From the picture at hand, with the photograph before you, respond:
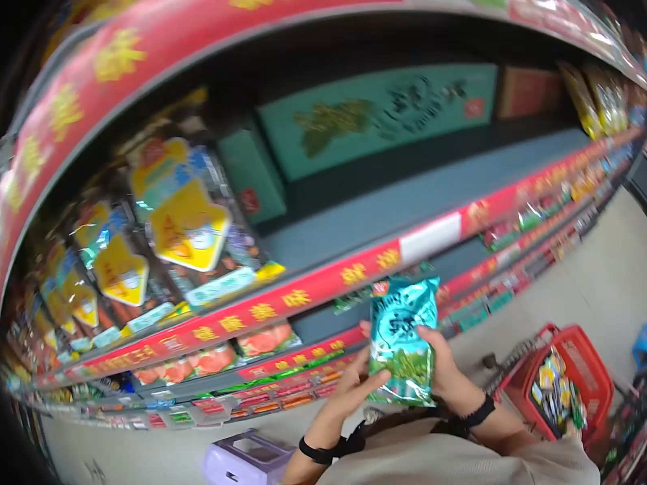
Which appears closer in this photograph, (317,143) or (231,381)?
(317,143)

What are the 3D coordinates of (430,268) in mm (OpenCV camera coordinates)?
(210, 52, 459)

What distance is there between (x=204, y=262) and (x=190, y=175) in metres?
0.081

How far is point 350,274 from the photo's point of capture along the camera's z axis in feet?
0.839

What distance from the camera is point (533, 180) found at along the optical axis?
25.3 centimetres

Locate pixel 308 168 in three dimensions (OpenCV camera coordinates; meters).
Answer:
(-0.021, -0.099, 0.322)

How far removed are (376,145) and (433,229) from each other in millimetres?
150

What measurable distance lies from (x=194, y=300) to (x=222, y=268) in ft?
0.178

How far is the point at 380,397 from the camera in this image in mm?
289

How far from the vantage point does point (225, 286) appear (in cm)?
23.3

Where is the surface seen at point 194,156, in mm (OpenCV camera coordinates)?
(-112, -72, 183)

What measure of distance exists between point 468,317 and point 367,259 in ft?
3.411

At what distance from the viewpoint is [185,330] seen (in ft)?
0.819

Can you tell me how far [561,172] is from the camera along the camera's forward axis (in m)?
0.258

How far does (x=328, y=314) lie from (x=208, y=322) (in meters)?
0.269

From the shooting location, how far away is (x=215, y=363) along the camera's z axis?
1.406ft

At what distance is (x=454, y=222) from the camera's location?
252mm

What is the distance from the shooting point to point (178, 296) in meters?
0.232

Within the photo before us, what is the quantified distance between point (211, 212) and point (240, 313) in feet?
0.367
